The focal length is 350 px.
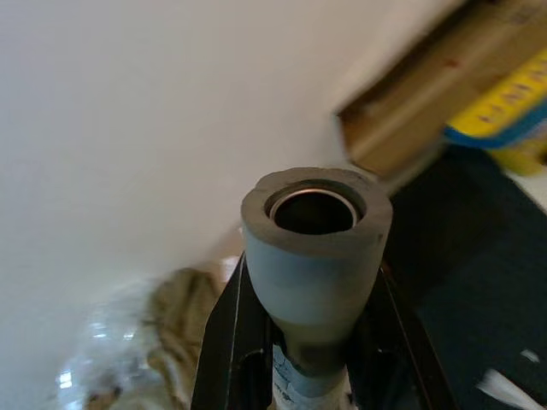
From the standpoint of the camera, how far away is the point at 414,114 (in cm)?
56.9

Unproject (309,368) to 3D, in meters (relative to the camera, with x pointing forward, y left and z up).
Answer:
(0.078, -0.008, -0.038)

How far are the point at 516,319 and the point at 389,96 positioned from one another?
0.507 meters

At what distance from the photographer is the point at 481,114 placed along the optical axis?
56.6 cm

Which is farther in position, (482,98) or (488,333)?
(488,333)

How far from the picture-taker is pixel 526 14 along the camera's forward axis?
472 millimetres

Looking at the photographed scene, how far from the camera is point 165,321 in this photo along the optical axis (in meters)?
0.850

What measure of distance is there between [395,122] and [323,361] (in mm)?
567

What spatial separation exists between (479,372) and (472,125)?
501 millimetres

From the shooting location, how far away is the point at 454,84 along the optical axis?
53.6 centimetres

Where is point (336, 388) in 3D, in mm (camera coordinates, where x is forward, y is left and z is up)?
(88, -16, -48)

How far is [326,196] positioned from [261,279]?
0.021 m

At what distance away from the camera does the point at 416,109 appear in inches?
22.23

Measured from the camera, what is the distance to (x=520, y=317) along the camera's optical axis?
2.244 feet

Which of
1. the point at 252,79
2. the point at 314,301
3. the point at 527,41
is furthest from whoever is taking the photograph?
the point at 252,79

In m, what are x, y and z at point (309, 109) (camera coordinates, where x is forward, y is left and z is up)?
(0.701, -0.073, 0.180)

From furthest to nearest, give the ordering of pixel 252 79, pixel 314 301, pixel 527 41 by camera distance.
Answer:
pixel 252 79 > pixel 527 41 > pixel 314 301

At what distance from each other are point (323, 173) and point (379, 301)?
2.8cm

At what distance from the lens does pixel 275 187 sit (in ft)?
0.230

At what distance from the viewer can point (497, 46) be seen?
1.628 feet

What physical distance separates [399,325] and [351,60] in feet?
2.140

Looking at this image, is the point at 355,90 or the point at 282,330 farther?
the point at 355,90

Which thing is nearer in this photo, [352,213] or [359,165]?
[352,213]
